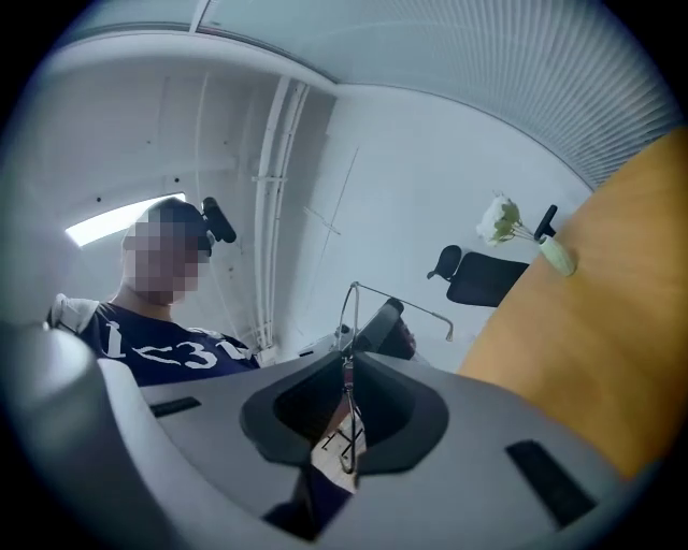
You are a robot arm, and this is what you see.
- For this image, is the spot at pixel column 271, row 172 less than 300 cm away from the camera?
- Yes.
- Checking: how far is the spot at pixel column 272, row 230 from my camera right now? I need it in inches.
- 72.6 in.
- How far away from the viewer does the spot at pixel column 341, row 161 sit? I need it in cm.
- 139.7 cm.
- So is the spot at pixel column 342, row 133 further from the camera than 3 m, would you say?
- No.
